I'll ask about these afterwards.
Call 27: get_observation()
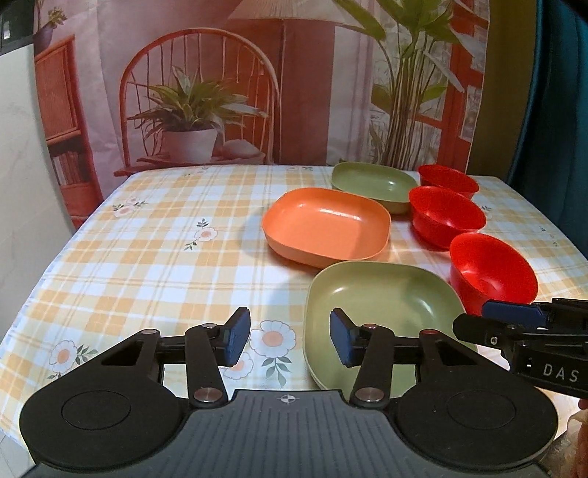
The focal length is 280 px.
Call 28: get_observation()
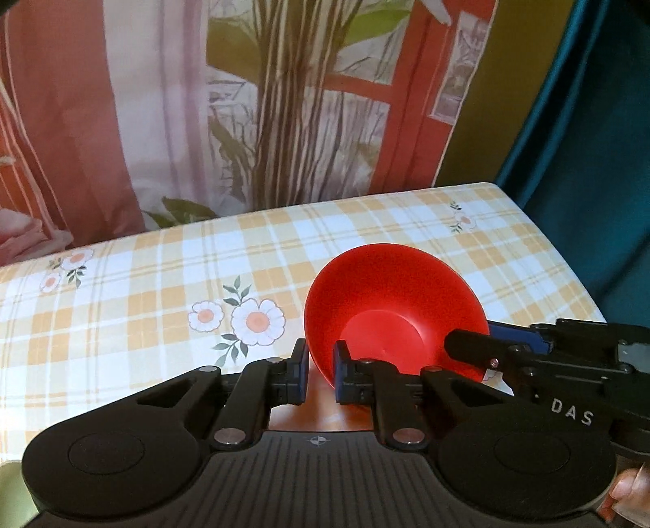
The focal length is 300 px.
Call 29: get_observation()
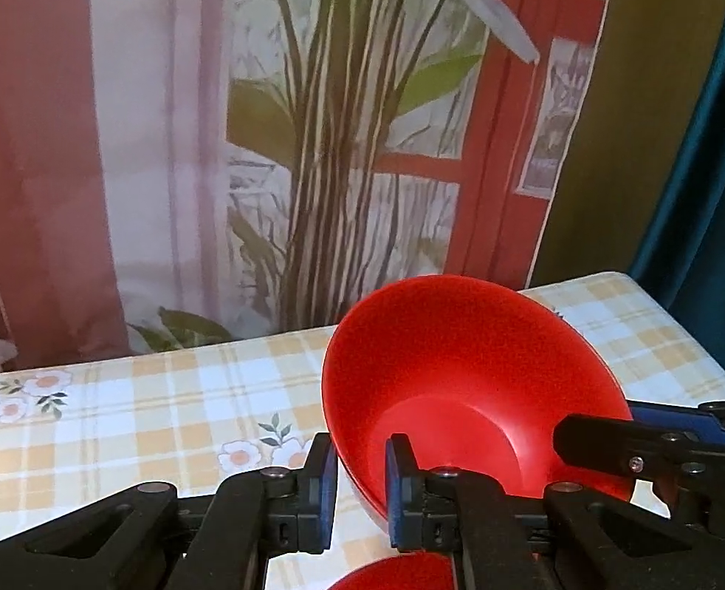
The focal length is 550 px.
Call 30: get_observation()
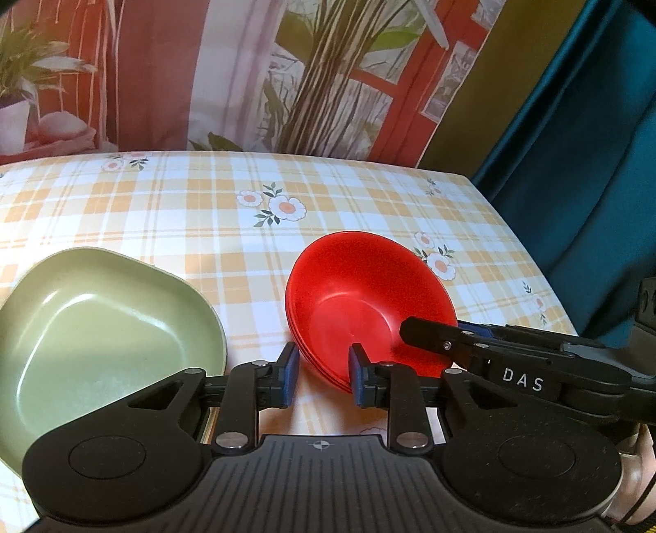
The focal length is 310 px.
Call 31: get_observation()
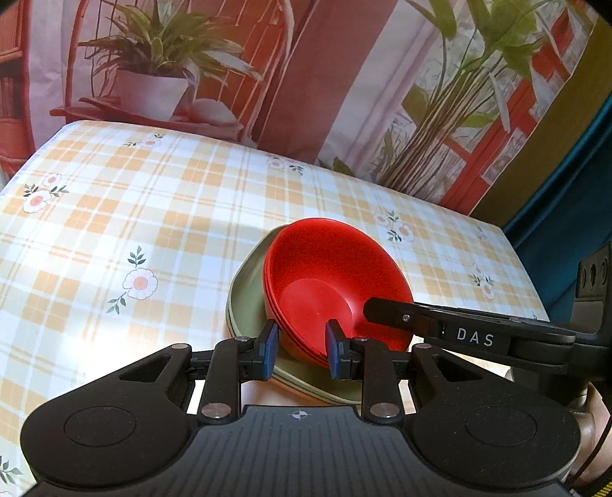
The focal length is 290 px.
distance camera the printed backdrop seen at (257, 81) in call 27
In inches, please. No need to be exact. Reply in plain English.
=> It's roughly 21 in from the lens.
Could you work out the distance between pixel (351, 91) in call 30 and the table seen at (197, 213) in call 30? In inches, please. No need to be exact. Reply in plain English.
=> Close to 11 in.
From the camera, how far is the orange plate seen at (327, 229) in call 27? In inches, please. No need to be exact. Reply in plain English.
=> Estimated at 14 in.
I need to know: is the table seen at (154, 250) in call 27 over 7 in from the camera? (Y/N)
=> Y
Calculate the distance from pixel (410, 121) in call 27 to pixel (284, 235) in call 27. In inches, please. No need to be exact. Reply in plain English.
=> Approximately 18 in.
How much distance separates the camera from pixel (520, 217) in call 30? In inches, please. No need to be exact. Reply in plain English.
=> Somewhere near 18 in.
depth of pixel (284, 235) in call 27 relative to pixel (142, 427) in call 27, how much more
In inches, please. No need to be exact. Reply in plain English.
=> Pixel (284, 235) in call 27 sits 12 in further back.
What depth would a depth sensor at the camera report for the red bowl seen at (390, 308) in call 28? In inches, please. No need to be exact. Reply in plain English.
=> Its depth is about 8 in.
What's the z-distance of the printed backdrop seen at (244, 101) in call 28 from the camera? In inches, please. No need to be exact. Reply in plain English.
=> I'd estimate 10 in.
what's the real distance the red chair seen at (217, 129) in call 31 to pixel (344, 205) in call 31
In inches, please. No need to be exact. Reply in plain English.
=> Around 11 in.
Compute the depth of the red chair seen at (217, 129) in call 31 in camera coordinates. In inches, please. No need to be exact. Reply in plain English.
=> Around 18 in.
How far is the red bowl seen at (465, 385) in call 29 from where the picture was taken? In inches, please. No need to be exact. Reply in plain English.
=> It's 9 in away.
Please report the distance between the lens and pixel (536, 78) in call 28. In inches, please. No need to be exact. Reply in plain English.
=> Roughly 13 in.
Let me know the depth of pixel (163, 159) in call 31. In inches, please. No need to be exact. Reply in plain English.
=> Estimated at 13 in.
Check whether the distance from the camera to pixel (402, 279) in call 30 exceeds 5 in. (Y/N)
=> Y
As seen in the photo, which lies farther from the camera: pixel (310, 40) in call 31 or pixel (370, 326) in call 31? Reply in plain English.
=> The more distant is pixel (310, 40) in call 31.
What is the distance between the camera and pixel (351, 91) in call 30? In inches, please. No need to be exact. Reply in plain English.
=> Estimated at 15 in.
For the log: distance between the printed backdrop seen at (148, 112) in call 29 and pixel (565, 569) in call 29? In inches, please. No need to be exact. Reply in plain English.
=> My estimate is 14 in.
